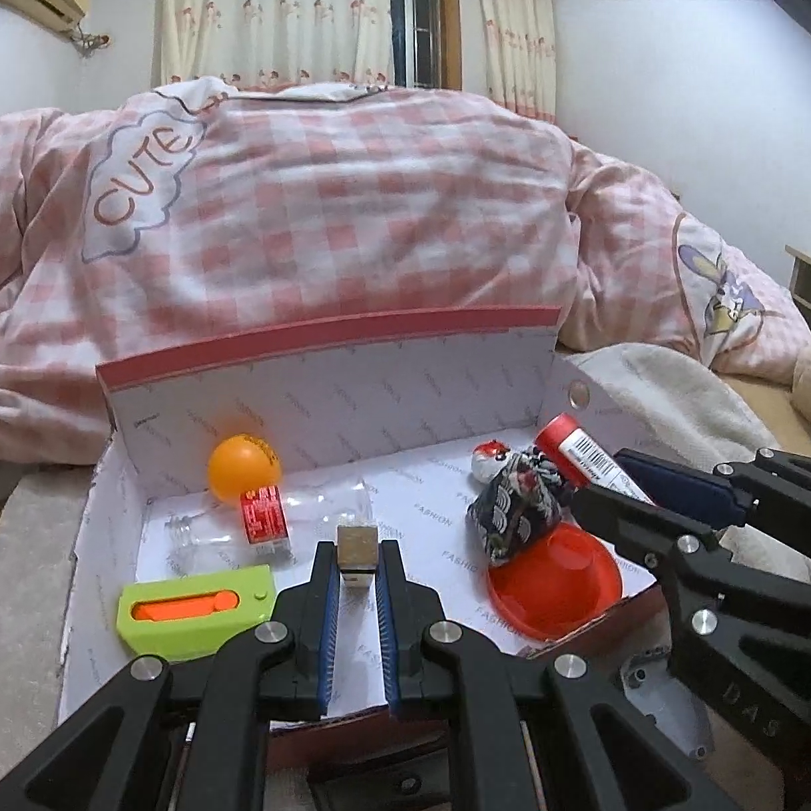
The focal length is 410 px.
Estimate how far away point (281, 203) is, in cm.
21.1
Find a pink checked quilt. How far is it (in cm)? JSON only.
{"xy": [32, 248], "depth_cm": 21.5}
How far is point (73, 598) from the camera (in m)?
0.11
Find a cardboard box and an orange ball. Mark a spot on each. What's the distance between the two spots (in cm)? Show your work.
Cardboard box: at (387, 401), depth ≈ 23.4 cm
Orange ball: at (244, 461), depth ≈ 19.8 cm
Gap across the image ≈ 8.1 cm
Depth gap = 23.4 − 19.8 = 3.6 cm
Distance = √(gap across the image² + depth gap²) = √(8.1² + 3.6²) = 8.9 cm
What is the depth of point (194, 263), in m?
0.21
